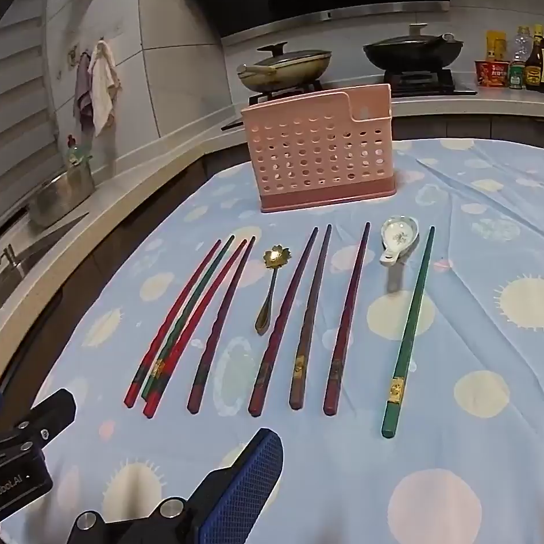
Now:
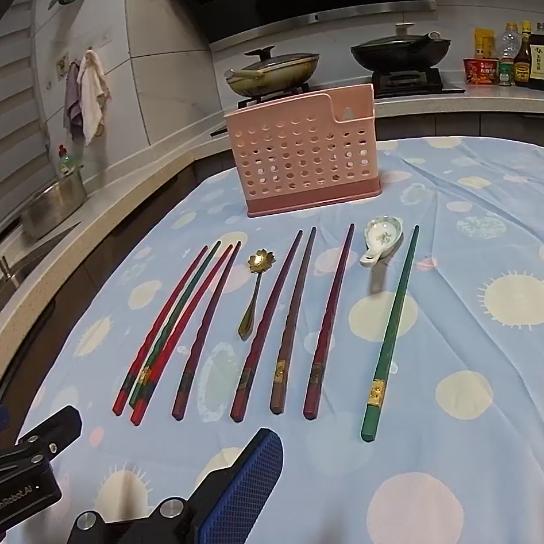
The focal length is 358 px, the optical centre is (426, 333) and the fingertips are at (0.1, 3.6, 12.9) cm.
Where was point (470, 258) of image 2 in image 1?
[486, 260]
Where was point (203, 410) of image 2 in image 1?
[220, 404]
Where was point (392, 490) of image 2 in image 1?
[412, 486]
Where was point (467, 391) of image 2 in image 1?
[484, 390]
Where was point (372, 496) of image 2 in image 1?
[392, 491]
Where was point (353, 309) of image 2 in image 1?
[371, 307]
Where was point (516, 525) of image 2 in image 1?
[533, 522]
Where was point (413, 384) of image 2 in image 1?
[431, 382]
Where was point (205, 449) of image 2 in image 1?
[222, 444]
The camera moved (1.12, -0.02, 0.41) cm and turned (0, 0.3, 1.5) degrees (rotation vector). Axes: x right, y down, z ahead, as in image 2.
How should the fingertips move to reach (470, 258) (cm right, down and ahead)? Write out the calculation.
In image 1: (486, 260)
Lens distortion: small
Without the rotation = (486, 260) rotated by (0, -0.3, -1.5) degrees = (482, 259)
Parallax in x = 482 - 470 = 12 px
Pixels from centre = 482 - 426 = 56 px
Depth = (focal length * move right - pixels from centre * move ahead) / parallax = (358 * 1.12 - 56 * 0.41) / 12 = (400.96 - 22.96) / 12 = 378 / 12 = 31.5 cm
Right of the camera: about 3.9 cm
Down from the camera: about -6.8 cm
Offset = (right, down, depth) - fingertips = (3.9, -6.8, 31.5) - (0.1, 3.6, 12.9) = (3.8, -10.4, 18.6) cm
Between the fingers? no
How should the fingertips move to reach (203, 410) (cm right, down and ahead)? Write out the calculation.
In image 1: (220, 404)
Lens distortion: too large to triangulate
Estimated depth: about 20.4 cm
Right of the camera: about -15.2 cm
Down from the camera: about 5.2 cm
Offset = (right, down, depth) - fingertips = (-15.2, 5.2, 20.4) - (0.1, 3.6, 12.9) = (-15.3, 1.6, 7.5) cm
Between the fingers? no
